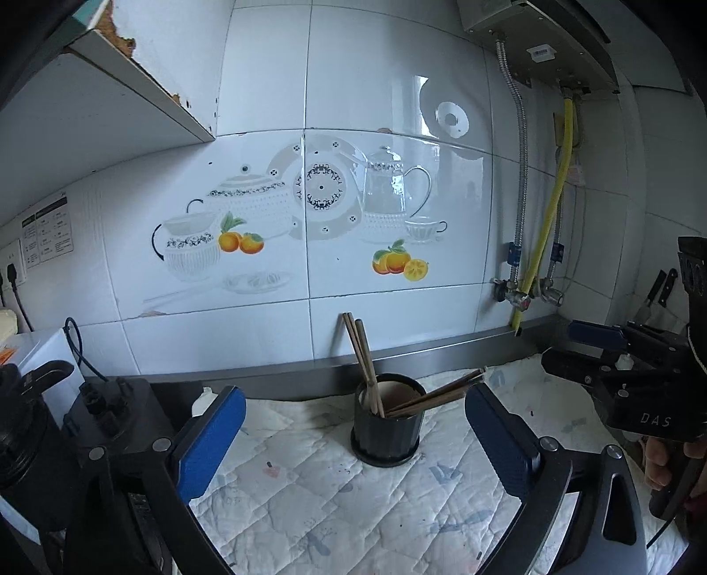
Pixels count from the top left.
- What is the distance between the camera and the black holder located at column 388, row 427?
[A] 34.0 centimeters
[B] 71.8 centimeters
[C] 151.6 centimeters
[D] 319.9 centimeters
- [A] 34.0 centimeters
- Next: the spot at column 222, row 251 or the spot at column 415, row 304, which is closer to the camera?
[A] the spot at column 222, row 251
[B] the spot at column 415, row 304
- [A] the spot at column 222, row 251
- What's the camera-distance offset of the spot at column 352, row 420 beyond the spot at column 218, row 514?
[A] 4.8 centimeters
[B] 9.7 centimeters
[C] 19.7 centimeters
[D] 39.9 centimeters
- [C] 19.7 centimeters
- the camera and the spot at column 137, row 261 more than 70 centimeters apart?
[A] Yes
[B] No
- [B] No
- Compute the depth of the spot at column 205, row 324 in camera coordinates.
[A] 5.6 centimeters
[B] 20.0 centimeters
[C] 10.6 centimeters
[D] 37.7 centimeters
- [D] 37.7 centimeters
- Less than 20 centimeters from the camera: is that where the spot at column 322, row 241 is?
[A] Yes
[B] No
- [B] No
